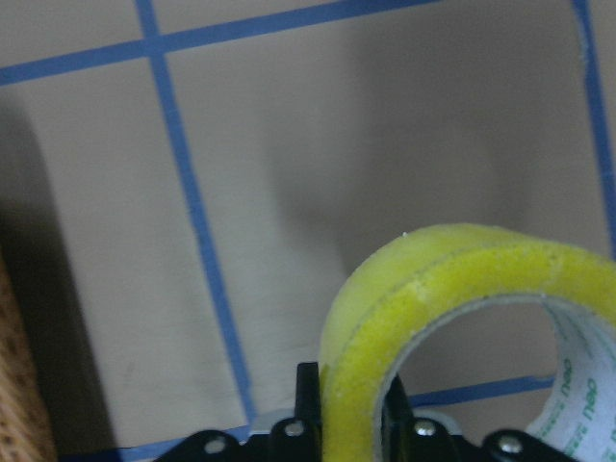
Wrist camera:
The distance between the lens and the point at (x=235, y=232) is 10.6 inches.
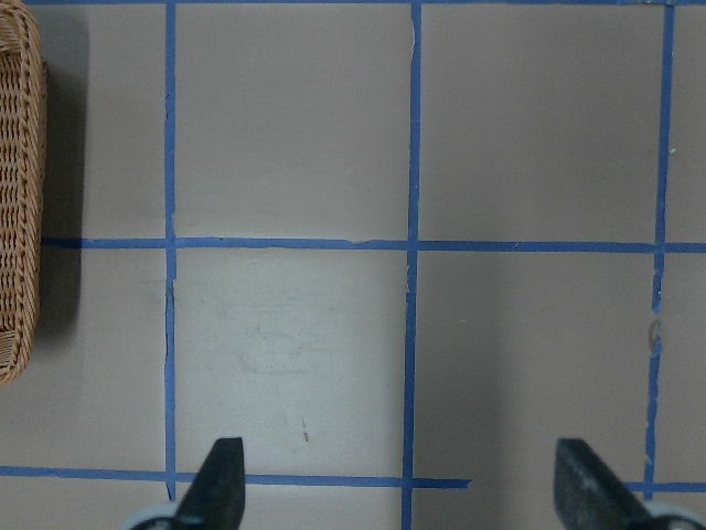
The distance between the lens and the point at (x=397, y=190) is 19.7 inches.
